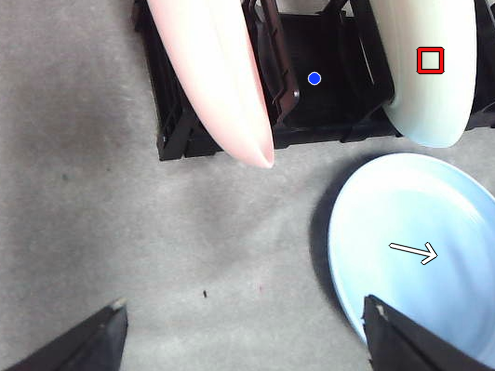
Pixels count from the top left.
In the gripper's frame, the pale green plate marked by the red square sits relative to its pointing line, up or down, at 6.5 cm up.
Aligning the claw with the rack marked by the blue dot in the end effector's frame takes 5.7 cm to the right and 4.9 cm up.
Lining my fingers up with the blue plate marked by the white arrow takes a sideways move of 16.6 cm to the right.
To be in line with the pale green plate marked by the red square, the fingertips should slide 10.1 cm to the right.
